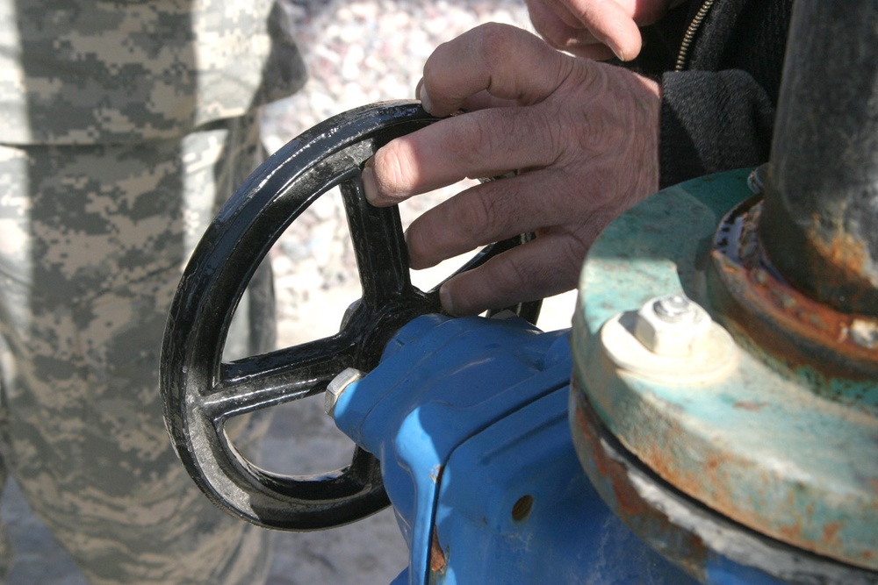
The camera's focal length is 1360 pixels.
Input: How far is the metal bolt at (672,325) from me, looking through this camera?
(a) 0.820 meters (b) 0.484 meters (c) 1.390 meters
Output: b
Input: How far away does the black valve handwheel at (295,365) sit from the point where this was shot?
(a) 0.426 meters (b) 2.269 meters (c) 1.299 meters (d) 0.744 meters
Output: d
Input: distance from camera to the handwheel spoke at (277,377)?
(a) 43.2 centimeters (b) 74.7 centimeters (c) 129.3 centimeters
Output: b
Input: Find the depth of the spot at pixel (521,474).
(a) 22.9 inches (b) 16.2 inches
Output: a
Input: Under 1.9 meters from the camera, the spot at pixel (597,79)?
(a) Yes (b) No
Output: a
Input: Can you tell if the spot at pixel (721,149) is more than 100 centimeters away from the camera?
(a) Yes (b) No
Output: b
